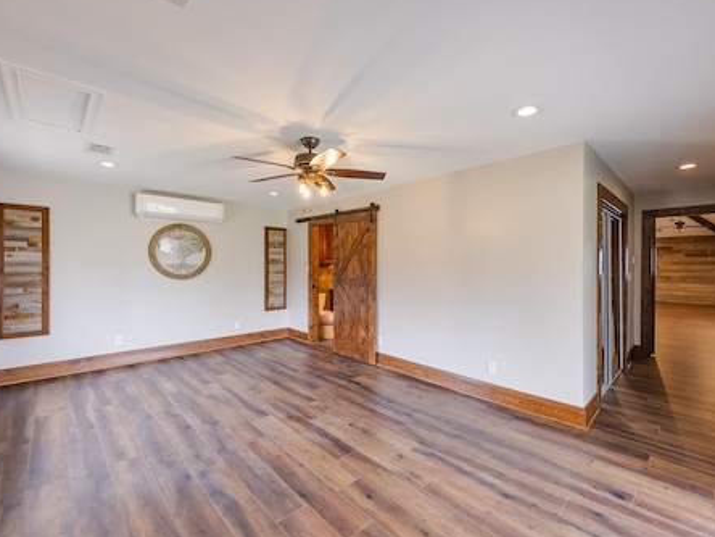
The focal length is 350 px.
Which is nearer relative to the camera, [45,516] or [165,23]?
[165,23]

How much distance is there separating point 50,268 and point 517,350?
5306mm

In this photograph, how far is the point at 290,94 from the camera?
212 cm

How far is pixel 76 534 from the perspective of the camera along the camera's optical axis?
1788mm

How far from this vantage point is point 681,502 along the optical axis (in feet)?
6.46

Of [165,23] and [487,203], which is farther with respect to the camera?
[487,203]

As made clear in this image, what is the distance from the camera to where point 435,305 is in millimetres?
4008

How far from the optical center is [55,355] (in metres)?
4.26

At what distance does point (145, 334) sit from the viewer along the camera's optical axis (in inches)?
194

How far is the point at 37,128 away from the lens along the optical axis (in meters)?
2.76

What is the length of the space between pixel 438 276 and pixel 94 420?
11.7ft

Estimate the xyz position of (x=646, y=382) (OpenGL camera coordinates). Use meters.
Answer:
(3.32, -1.31, -3.93)

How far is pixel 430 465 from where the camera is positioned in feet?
7.79

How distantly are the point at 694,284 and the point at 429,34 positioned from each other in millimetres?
13203

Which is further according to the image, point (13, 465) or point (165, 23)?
point (13, 465)

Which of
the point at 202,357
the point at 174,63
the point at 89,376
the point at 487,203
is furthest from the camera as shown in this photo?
the point at 202,357

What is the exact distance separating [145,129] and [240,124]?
799mm

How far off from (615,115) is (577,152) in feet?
1.78

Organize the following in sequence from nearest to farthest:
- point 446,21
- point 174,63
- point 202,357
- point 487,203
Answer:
1. point 446,21
2. point 174,63
3. point 487,203
4. point 202,357

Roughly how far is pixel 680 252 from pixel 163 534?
46.1ft

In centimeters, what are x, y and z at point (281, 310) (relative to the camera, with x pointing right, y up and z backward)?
(-139, -77, -641)

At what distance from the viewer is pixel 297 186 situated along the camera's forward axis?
4.54 metres

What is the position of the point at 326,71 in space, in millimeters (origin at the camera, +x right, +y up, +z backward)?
(-166, 1051, -1877)
